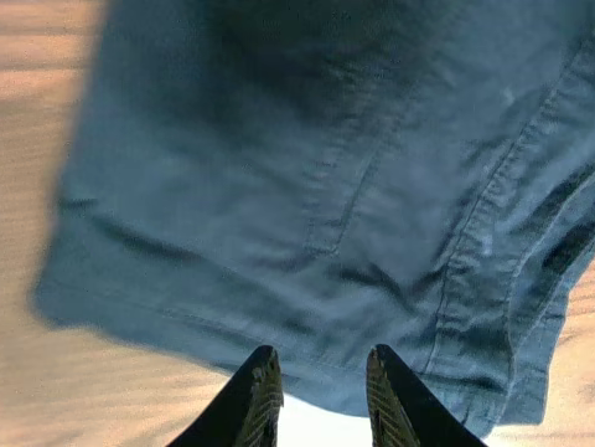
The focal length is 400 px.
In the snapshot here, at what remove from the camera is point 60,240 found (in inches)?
8.44

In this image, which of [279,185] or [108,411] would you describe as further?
[108,411]

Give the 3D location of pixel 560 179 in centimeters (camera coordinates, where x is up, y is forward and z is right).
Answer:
(2.2, 19.0, 13.0)

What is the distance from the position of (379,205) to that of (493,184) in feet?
0.188

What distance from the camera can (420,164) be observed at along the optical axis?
0.639ft

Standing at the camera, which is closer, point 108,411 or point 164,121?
point 164,121

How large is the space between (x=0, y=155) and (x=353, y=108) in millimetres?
172

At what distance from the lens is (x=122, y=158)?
203mm

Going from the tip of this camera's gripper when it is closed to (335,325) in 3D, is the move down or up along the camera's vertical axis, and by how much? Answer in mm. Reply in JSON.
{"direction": "down", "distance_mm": 22}

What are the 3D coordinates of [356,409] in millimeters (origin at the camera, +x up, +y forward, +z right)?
(-110, 237, 35)

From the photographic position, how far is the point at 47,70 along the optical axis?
0.193 metres

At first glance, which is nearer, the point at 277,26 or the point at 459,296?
the point at 277,26

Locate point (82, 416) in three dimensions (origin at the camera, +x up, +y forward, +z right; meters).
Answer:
(-0.113, 0.243, -0.126)

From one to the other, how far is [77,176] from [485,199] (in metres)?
0.203

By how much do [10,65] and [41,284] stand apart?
10.9 centimetres

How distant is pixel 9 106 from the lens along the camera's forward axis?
0.197 m

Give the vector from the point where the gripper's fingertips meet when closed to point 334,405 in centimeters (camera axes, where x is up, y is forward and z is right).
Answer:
(-7.3, 14.0, 1.6)

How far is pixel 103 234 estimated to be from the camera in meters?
0.213

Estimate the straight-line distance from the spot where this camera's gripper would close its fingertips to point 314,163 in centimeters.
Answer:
12.2

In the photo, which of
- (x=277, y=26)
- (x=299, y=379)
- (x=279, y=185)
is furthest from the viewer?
(x=299, y=379)

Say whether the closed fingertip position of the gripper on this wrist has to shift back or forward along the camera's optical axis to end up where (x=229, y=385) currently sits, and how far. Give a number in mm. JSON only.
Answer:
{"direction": "back", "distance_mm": 21}

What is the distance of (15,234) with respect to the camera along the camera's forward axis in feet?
0.701

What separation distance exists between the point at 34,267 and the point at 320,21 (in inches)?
7.52

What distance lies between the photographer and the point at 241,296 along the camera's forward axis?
8.60 inches

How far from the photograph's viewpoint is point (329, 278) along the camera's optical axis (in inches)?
8.45

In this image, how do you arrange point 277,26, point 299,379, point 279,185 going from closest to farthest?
point 277,26
point 279,185
point 299,379

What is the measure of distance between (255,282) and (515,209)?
139mm
